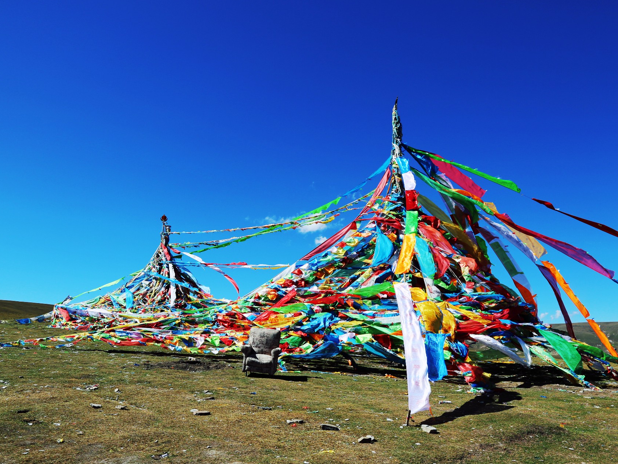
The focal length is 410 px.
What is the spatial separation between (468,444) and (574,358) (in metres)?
3.77

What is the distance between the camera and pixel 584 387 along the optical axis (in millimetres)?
6652

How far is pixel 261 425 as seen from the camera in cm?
408

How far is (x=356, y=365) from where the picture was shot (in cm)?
852

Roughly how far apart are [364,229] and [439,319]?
161 inches

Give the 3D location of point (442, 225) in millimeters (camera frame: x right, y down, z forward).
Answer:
(2774, -123, 8464)

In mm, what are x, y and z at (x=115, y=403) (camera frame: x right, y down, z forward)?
(-2192, 1946, 4682)

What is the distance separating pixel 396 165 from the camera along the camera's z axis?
972 centimetres

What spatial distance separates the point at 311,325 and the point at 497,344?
3383 mm

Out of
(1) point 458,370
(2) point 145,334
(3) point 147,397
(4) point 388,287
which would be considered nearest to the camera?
(3) point 147,397

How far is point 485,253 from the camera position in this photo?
321 inches

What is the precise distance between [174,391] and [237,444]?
2271 millimetres

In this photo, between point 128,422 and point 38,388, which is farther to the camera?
point 38,388

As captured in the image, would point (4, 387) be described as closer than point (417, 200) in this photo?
Yes

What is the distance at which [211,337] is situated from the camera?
957 centimetres

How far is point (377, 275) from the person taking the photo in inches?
358

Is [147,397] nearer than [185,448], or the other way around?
[185,448]

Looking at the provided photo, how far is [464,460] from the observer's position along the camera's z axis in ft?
11.1

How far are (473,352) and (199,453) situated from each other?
506 cm

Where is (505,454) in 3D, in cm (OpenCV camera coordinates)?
(174, 196, 359)

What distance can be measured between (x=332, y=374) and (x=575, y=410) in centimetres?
377

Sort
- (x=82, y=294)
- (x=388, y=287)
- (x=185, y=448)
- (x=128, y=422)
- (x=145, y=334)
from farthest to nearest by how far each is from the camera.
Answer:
(x=82, y=294)
(x=145, y=334)
(x=388, y=287)
(x=128, y=422)
(x=185, y=448)

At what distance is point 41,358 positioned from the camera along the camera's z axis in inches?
299
